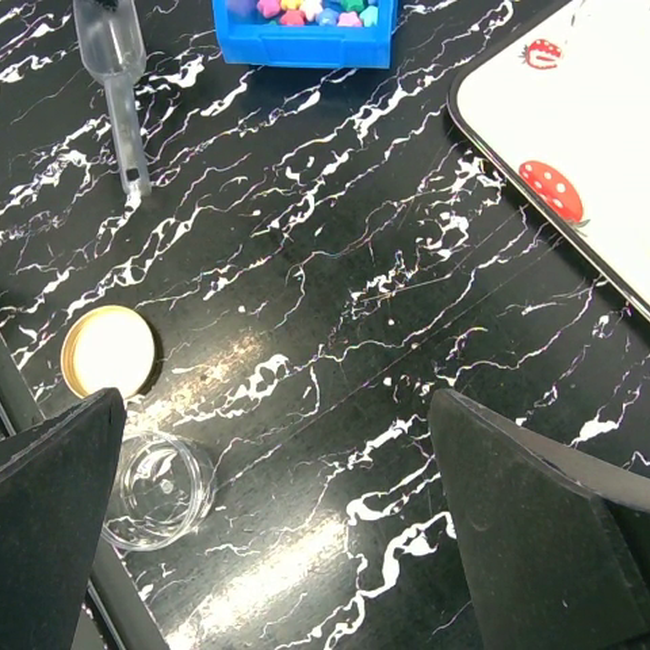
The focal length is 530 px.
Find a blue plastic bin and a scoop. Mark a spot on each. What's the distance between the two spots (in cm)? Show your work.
Blue plastic bin: pixel (253, 41), depth ≈ 46.3 cm
Scoop: pixel (109, 30), depth ≈ 50.8 cm
Gap across the image ≈ 14.7 cm
Depth gap = 50.8 - 46.3 = 4.5 cm
Distance = √(gap across the image² + depth gap²) = √(14.7² + 4.5²) = 15.4 cm
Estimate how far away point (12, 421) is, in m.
0.47
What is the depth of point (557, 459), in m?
0.09
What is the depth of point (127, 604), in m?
0.42
